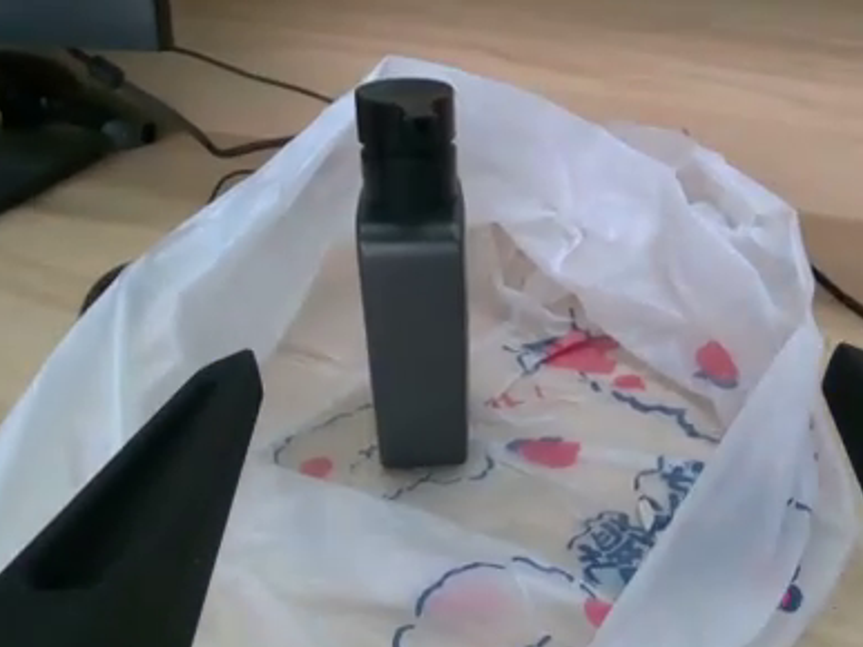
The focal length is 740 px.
> How much is the distance from the bag to the bottle?
163 millimeters
> the bottle vs the bag, which is further away
the bag
> The bottle, length end to end?
140 millimeters
> Hey, how wide's the bottle?
34 millimeters
